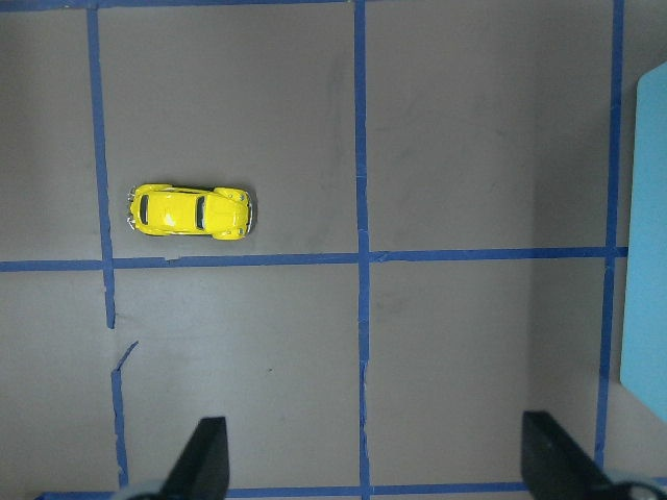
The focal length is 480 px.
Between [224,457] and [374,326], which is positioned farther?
[374,326]

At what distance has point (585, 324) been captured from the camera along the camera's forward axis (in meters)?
0.472

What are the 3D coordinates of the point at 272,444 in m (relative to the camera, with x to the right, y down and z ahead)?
(-0.068, 0.200, 0.486)

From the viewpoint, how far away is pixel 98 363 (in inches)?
18.70

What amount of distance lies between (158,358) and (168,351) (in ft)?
0.040

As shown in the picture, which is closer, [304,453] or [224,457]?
[224,457]

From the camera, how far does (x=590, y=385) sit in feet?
1.572

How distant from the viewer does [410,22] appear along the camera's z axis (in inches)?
17.18

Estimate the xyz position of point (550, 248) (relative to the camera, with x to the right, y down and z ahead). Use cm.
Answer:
(20.3, 0.2, 46.2)

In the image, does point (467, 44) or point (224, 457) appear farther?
point (467, 44)

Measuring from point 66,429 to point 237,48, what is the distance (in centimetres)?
41.1

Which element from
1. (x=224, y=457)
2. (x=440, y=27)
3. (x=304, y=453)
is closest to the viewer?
(x=224, y=457)

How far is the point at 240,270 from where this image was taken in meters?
0.465

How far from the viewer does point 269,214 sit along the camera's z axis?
0.458m

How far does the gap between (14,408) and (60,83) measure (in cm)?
32.4

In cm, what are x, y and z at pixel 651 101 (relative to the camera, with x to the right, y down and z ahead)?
(27.3, -12.7, 41.9)

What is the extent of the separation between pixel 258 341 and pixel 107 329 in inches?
5.84

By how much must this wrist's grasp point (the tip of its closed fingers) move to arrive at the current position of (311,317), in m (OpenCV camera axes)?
(-0.039, 0.009, 0.310)

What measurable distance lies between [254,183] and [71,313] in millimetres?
220

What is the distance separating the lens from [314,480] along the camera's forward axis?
491mm

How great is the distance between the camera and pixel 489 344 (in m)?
0.474

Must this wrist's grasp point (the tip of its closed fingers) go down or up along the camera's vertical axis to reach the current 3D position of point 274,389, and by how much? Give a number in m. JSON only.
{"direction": "down", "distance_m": 0.082}

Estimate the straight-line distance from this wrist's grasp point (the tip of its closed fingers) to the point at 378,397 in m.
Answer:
0.334

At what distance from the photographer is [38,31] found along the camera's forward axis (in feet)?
1.431

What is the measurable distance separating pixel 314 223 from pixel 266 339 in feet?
0.404

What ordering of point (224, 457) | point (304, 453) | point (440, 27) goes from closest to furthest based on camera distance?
point (224, 457)
point (440, 27)
point (304, 453)

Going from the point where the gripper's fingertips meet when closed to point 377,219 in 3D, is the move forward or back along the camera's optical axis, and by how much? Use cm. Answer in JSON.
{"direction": "forward", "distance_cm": 29.9}
